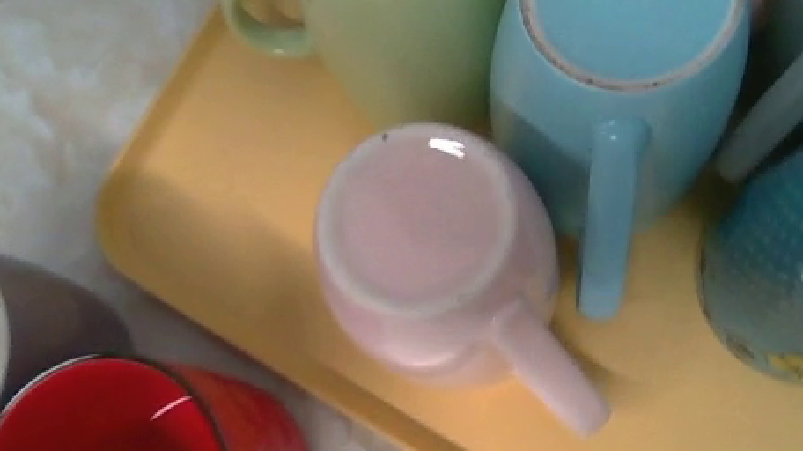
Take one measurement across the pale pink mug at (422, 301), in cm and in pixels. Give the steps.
Physical size ≈ 6.5 cm
Endpoints: (341, 327), (555, 260)
Size in pixels = √((555 - 341)² + (327 - 260)²) = 224 px
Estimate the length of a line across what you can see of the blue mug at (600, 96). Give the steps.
Physical size ≈ 7.4 cm
Endpoints: (495, 50), (714, 146)
Size in pixels = √((714 - 495)² + (146 - 50)²) = 239 px
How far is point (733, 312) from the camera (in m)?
0.23
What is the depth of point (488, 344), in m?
0.19
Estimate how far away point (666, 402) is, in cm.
25.7
